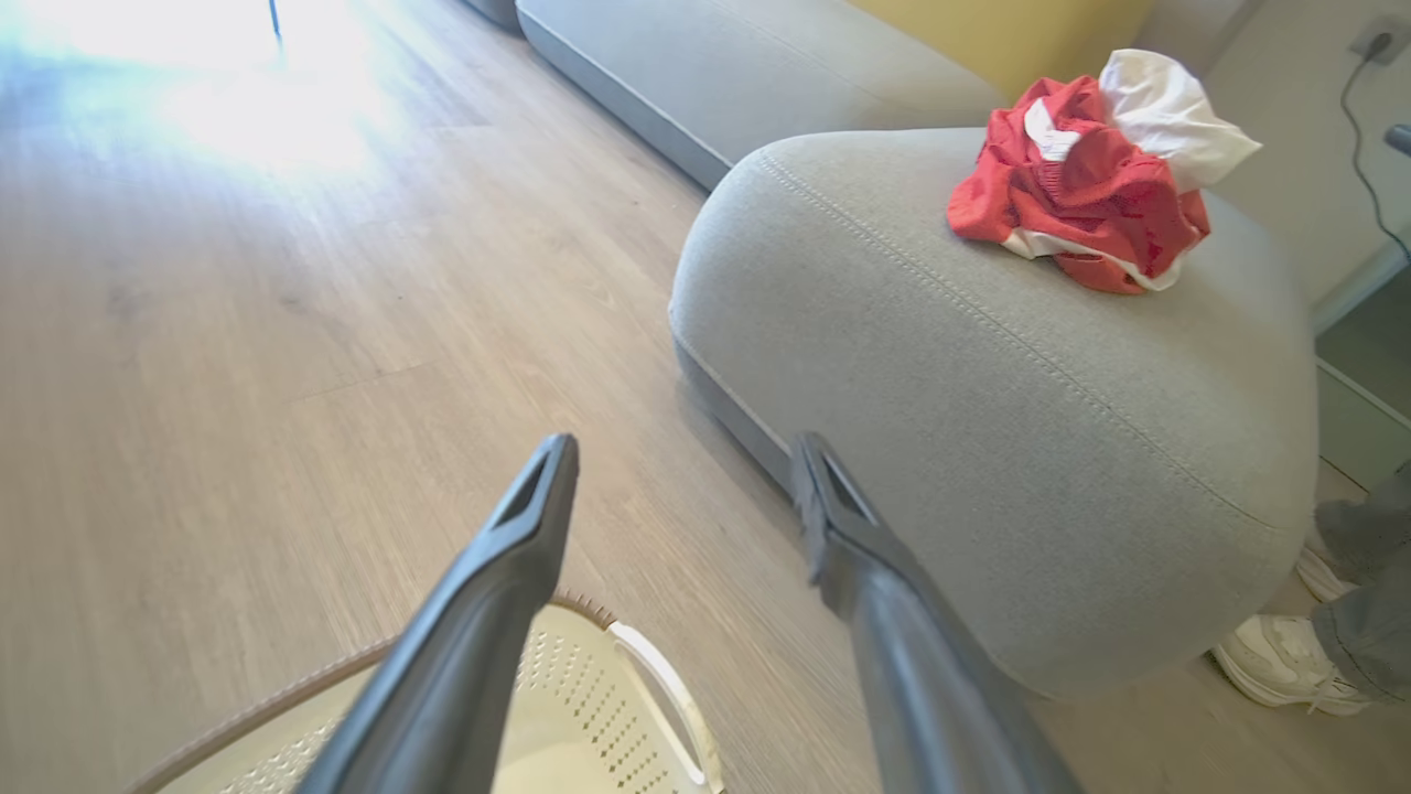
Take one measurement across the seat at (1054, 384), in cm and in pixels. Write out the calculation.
True size: about 51.5 cm
Opposite edges: (766, 146), (1286, 575)
Apparent size = sqrt((1286 - 766)^2 + (575 - 146)^2) = 674 px
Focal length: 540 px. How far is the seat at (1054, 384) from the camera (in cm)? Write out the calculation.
Distance from the camera = focal length * true size / apparent size = 540 * 51.5 / 674 = 41.3 cm
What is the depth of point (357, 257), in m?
0.736
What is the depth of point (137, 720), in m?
0.360
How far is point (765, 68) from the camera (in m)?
0.889
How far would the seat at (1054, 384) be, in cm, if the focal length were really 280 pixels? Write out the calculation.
Distance from the camera = focal length * true size / apparent size = 280 * 51.5 / 674 = 21.4 cm
